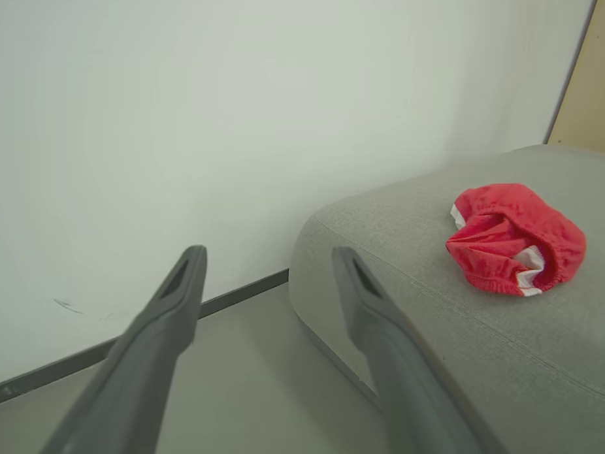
1. How wide is the red garment located at <518, 245>, so I know how far to open the claw? Round it.
Around 15 centimetres
2. Between the grey seat and the red garment located at <518, 245>, which is further from where the shot was taken?
The red garment
